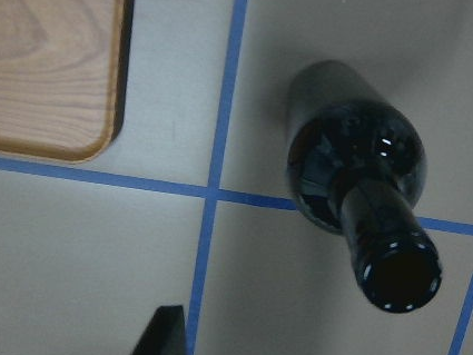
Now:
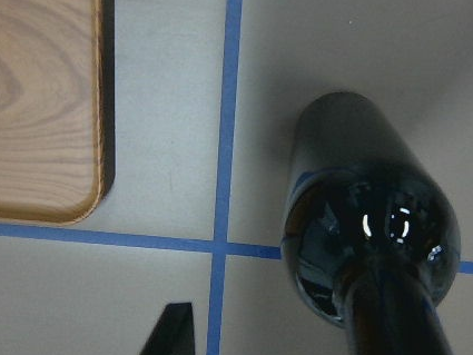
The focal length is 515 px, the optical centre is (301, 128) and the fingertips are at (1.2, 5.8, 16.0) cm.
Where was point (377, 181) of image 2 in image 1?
[365, 117]
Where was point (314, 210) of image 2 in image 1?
[312, 141]
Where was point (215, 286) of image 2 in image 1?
[205, 228]
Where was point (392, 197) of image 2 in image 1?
[377, 130]
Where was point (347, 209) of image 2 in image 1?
[340, 138]
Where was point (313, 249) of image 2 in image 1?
[312, 169]
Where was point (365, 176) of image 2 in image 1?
[355, 113]
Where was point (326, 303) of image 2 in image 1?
[323, 209]
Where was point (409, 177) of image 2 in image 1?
[391, 115]
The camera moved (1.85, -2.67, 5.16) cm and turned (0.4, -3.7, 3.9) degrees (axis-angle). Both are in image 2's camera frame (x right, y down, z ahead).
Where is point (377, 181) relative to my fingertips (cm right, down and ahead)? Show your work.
Same point in image 1: (365, 117)
Lens distortion: small
Corrected for the turn = (365, 117) rotated by (-0.4, 3.7, -3.9) degrees = (398, 115)
Shift in y = 115 − 181 = -66 px
Pixels from centre = 115 − 128 = -13 px
Depth = (focal length × move down − pixels from centre × move ahead) / shift = (515 × (-2.67) − (-13) × 5.16) / (-66) = (-1375.05 − (-67.08)) / (-66) = -1307.97 / (-66) = 19.8 cm
Right of the camera = (x − centre x) × depth / focal length = (377 − 301) × 19.8 / 515 = 2.9 cm
Down from the camera = (y − centre y) × depth / focal length = (181 − 128) × 19.8 / 515 = 2.0 cm
From the fingertips = (right, down, depth) − fingertips = (2.9, 2.0, 19.8) − (1.2, 5.8, 16.0) = (1.7, -3.8, 3.8) cm
Between the fingers? no
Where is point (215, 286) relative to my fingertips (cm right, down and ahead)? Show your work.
Same point in image 1: (205, 228)
Lens distortion: small
Corrected for the turn = (205, 228) rotated by (-0.4, 3.7, -3.9) degrees = (246, 236)
Shift in y = 236 − 286 = -50 px
Pixels from centre = 236 − 128 = 108 px
Depth = (focal length × move down − pixels from centre × move ahead) / shift = (515 × (-2.67) − 108 × 5.16) / (-50) = (-1375.05 − 557.28) / (-50) = -1932.33 / (-50) = 38.6 cm
Right of the camera = (x − centre x) × depth / focal length = (215 − 301) × 38.6 / 515 = -6.4 cm
Down from the camera = (y − centre y) × depth / focal length = (286 − 128) × 38.6 / 515 = 11.8 cm
From the fingertips = (right, down, depth) − fingertips = (-6.4, 11.8, 38.6) − (1.2, 5.8, 16.0) = (-7.6, 6.0, 22.6) cm
Between the fingers? no
